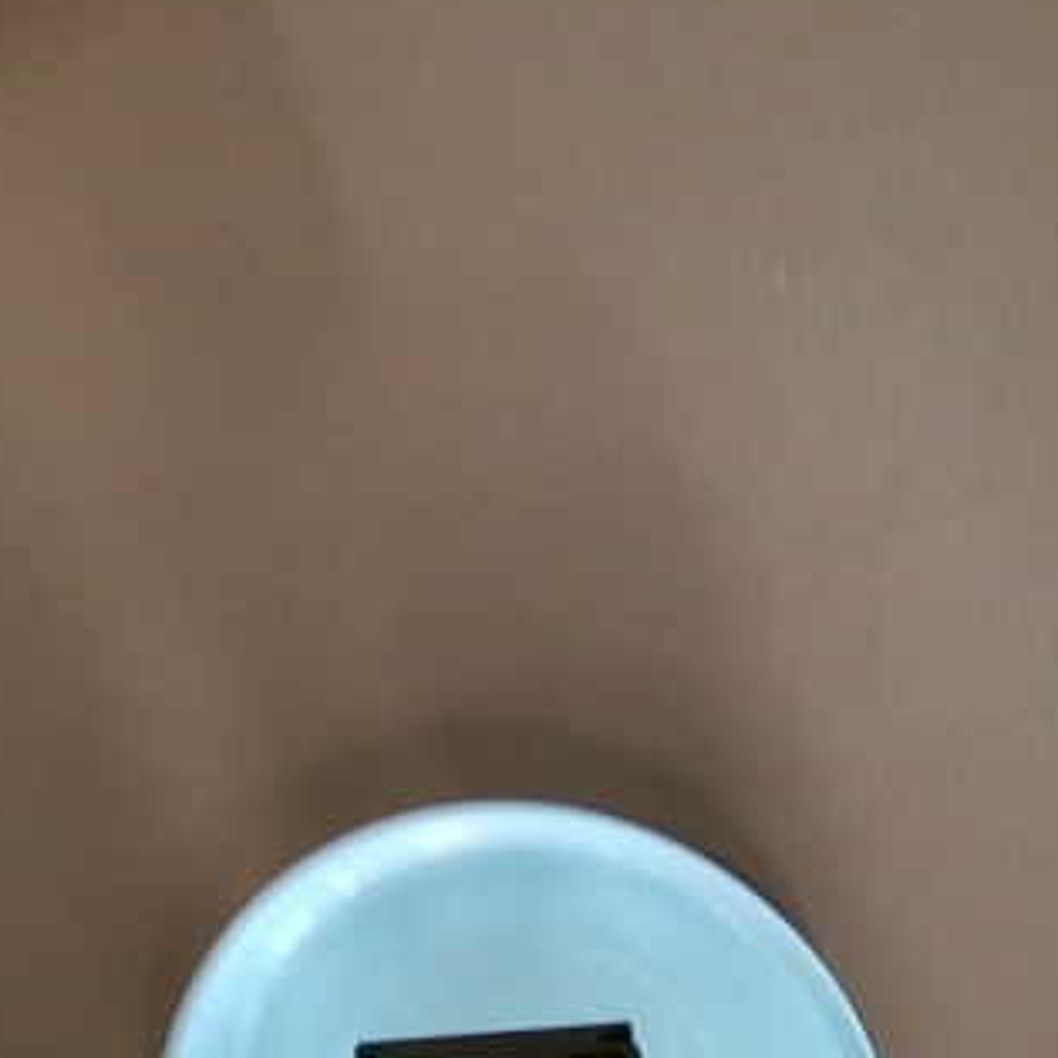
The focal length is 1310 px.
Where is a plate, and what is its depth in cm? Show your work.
Position in the image: (456, 918)
Opposite edges: (189, 993), (865, 1037)
Apparent size = √((865 − 189)² + (1037 − 993)²) = 677 px
Real size ≈ 16.4 cm
Depth = focal length × real size / apparent size = 1310 × 16.4 / 677 = 31.7 cm
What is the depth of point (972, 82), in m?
0.306
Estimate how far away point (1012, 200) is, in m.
0.307
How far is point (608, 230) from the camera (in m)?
0.317
